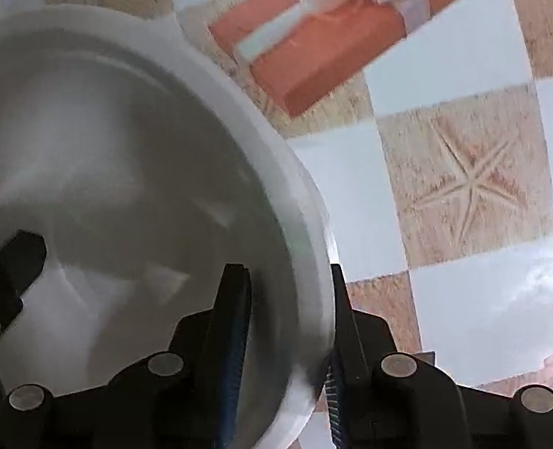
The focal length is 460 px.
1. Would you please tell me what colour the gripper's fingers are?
The gripper's fingers are black.
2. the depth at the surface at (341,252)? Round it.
approx. 0.19 m
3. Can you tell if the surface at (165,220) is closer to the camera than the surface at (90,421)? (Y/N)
N
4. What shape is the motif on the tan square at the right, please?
A five-armed starfish
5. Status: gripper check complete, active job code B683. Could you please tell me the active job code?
B683
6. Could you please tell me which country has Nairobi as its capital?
Kenya
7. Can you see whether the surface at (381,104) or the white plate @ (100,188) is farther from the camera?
the surface at (381,104)
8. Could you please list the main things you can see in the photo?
Round pale dish-like object, black gripper, reddish object, patterned checked surface
